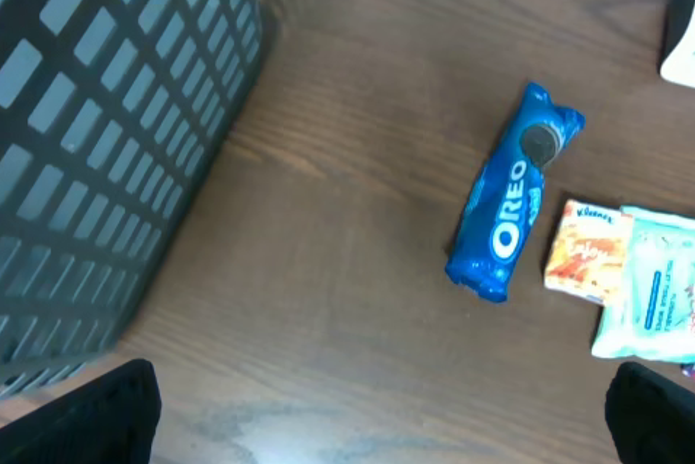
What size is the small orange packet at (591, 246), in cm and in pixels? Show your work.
Physical size ≈ 7.3 cm
Opposite edges: (578, 295), (602, 207)
Apparent size = sqrt((602 - 578)^2 + (295 - 207)^2) = 91 px
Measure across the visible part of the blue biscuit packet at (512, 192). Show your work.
Physical size ≈ 5.6 cm
Opposite edges: (479, 177), (540, 205)
Apparent size = sqrt((540 - 479)^2 + (205 - 177)^2) = 67 px
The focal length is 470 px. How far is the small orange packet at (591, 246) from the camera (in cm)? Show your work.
Depth = focal length * physical size / apparent size = 470 * 7.3 / 91 = 37.7 cm
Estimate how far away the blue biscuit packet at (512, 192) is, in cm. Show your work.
Depth = focal length * physical size / apparent size = 470 * 5.6 / 67 = 39.3 cm
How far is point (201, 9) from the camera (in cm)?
29.1
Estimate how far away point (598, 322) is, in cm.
38.7
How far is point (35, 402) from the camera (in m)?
0.365
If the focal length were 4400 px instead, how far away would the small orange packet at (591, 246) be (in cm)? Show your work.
Depth = focal length * physical size / apparent size = 4400 * 7.3 / 91 = 353.0 cm
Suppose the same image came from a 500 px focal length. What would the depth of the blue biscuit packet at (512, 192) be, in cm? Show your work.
Depth = focal length * physical size / apparent size = 500 * 5.6 / 67 = 41.8 cm
